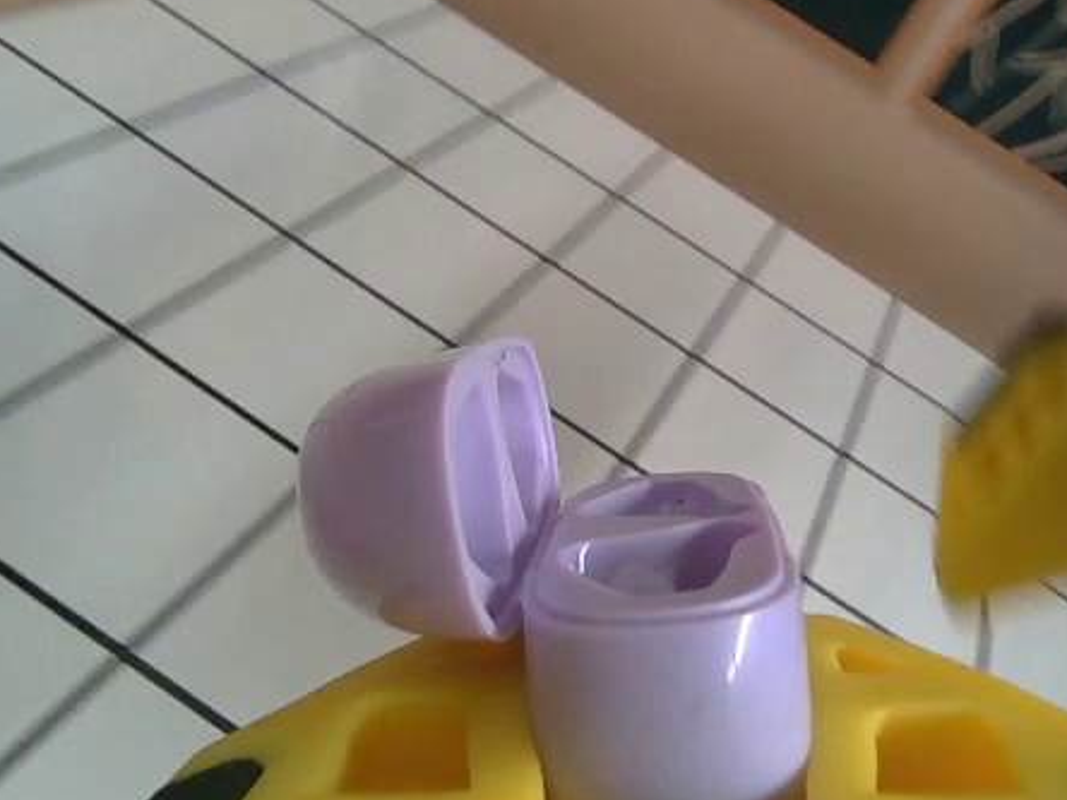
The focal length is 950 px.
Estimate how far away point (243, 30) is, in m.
0.58
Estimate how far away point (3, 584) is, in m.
0.30
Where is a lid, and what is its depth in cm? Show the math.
Position in the image: (428, 476)
Edge pixels: (405, 367), (463, 637)
Size in the image = √((463 - 405)² + (637 - 367)²) = 276 px
Physical size ≈ 2.1 cm
Distance = focal length · physical size / size in the image = 950 · 2.1 / 276 = 7.2 cm
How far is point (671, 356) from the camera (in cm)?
53.2
